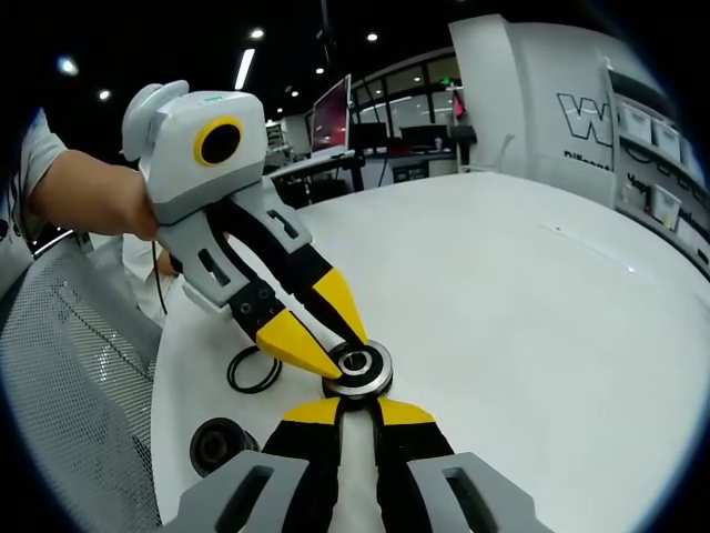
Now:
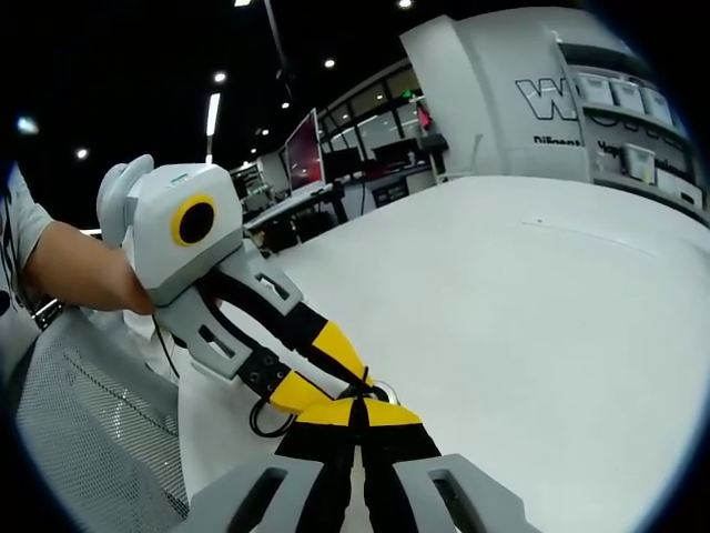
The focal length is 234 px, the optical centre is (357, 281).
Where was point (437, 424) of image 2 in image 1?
[432, 400]
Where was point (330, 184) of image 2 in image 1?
[352, 151]
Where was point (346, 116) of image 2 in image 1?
[380, 91]
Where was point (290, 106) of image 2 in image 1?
[324, 72]
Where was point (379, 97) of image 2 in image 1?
[417, 79]
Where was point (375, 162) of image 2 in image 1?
[400, 141]
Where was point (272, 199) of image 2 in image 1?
[290, 160]
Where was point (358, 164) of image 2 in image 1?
[384, 140]
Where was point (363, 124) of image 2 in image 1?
[395, 103]
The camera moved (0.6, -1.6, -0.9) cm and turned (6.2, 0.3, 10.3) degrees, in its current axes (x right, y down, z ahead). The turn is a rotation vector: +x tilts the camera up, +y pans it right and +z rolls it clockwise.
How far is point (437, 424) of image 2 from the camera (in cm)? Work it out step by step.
Same point in image 1: (432, 400)
Lens distortion: too large to triangulate
Estimated depth: about 11.9 cm
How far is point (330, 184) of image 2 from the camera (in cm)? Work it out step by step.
Same point in image 1: (352, 151)
Lens distortion: too large to triangulate
Estimated depth: about 59.8 cm
